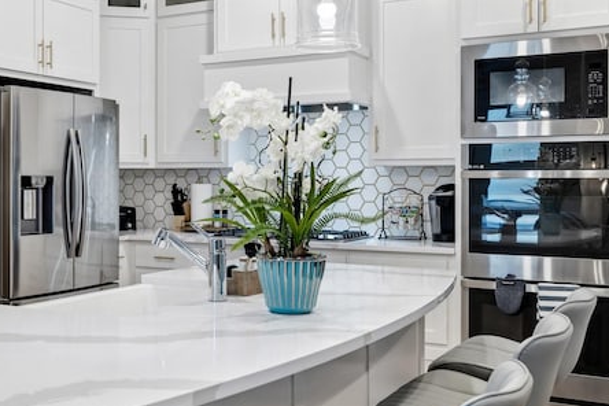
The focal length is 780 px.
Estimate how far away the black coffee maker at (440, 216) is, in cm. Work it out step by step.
Opposite edges: (443, 183), (443, 243)
Physical size ≈ 32.2 cm
Size in pixels = 243 − 183 = 60 px
Distance = focal length × physical size / size in pixels = 780 × 32.2 / 60 = 418.6 cm
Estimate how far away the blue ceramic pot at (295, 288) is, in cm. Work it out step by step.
Opposite edges: (257, 269), (325, 269)
Physical size ≈ 18.1 cm
Size in pixels = 325 − 257 = 68 px
Distance = focal length × physical size / size in pixels = 780 × 18.1 / 68 = 207.6 cm
